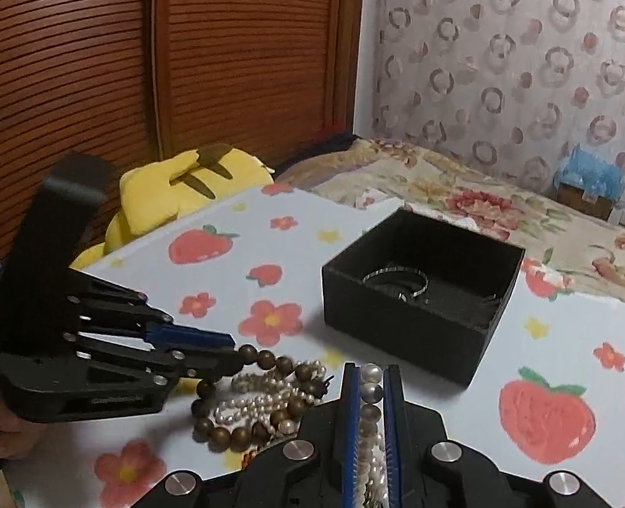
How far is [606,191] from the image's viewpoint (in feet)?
4.826

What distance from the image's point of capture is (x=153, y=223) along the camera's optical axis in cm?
65.6

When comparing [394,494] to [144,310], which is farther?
[144,310]

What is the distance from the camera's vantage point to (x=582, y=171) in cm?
158.8

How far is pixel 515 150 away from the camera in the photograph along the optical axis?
6.102 feet

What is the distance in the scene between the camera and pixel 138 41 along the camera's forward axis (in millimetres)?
785

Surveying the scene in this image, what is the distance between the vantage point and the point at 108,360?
163mm

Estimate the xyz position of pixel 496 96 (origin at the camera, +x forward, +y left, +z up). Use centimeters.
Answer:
(179.9, -98.0, 90.5)

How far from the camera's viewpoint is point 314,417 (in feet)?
0.307

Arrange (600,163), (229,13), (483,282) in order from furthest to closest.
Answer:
(600,163) → (229,13) → (483,282)

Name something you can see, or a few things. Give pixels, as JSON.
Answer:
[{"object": "open black box", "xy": [423, 293]}, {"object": "pearl necklace", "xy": [372, 474]}, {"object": "silver bangle", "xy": [395, 281]}]

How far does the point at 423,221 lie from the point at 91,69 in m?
0.858

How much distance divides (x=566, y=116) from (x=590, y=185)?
1.308 ft

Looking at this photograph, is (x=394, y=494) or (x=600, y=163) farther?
(x=600, y=163)

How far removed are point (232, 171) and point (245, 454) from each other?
2.248ft

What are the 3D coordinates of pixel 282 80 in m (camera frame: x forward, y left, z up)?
(1.179, 0.116, 0.582)

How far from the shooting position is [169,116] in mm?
911

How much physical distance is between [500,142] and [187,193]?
181.4 cm
